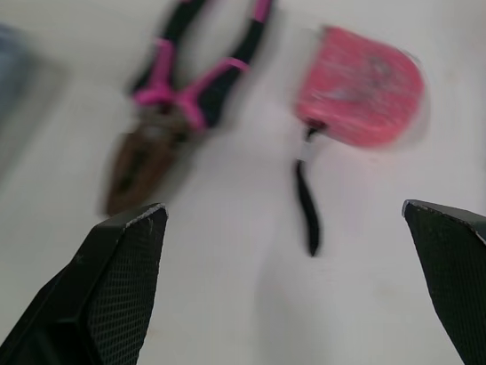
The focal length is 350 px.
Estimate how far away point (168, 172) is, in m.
0.162
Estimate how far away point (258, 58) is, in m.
0.193
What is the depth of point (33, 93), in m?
0.177
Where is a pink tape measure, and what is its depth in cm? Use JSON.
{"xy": [361, 88], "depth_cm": 17.1}
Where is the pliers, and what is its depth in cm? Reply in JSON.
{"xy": [179, 105], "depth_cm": 16.6}
